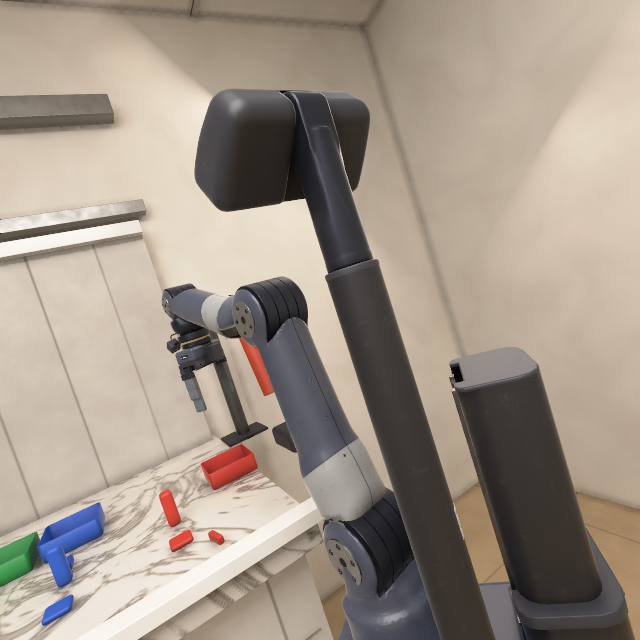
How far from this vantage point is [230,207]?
0.359 m

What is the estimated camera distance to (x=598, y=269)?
162.8 centimetres

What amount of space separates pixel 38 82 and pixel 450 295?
7.301 ft

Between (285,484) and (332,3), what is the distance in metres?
2.477

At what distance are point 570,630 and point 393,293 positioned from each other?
1866 millimetres

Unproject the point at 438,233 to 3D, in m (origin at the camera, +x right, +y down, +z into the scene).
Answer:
(0.706, -0.515, 2.289)

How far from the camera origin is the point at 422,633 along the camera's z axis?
50.6 cm

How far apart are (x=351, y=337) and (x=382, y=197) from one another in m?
2.061

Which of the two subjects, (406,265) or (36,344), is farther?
(406,265)

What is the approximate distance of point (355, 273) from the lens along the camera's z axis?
337 millimetres

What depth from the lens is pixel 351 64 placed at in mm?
2235

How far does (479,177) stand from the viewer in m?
1.960

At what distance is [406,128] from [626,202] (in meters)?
1.228

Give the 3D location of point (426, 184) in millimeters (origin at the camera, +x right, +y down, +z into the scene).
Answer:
(625, -795, 2255)

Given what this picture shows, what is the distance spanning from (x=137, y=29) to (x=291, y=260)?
1.211 metres

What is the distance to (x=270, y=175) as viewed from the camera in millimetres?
359

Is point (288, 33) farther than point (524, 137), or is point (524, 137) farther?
point (288, 33)

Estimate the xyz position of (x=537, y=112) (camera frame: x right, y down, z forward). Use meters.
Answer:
(0.931, -0.888, 1.645)

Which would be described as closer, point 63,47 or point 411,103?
point 63,47

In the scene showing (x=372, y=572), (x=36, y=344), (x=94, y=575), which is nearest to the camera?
(x=372, y=572)

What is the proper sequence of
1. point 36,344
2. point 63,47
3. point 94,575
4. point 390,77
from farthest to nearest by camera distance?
point 390,77 > point 63,47 > point 36,344 > point 94,575

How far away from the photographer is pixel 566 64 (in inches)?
59.35

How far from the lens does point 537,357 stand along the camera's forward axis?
78.26 inches
